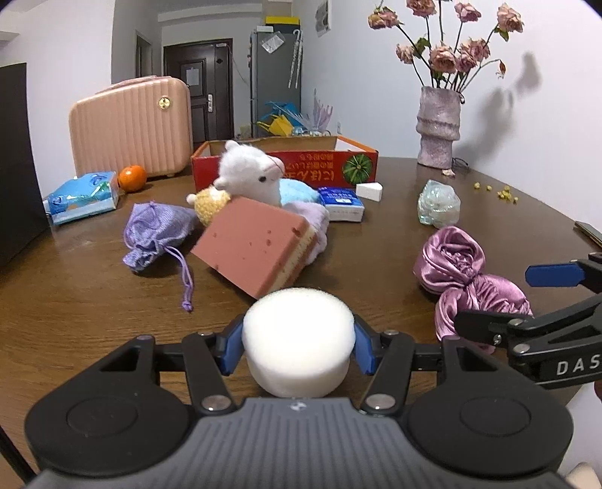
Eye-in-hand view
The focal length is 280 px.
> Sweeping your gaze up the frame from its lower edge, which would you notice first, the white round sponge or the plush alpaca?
The white round sponge.
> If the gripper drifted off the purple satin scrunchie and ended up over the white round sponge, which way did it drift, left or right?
Left.
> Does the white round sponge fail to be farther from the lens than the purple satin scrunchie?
Yes.
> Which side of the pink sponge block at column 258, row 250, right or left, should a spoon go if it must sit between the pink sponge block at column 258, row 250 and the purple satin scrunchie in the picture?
Right.
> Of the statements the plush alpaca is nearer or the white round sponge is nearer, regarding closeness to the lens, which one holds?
The white round sponge is nearer.
